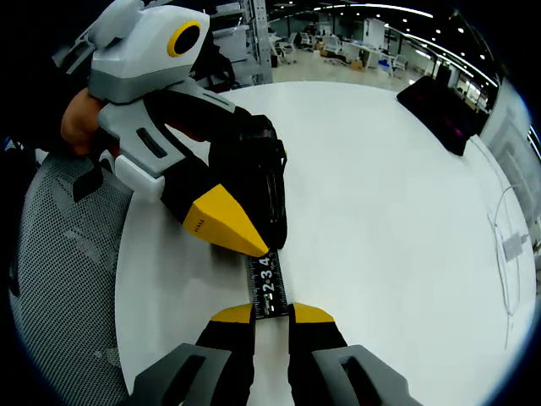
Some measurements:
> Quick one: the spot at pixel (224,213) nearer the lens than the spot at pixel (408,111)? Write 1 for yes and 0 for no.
1
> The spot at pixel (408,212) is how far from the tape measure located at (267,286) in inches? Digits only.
7
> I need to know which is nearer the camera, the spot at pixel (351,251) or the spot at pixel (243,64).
spot at pixel (351,251)
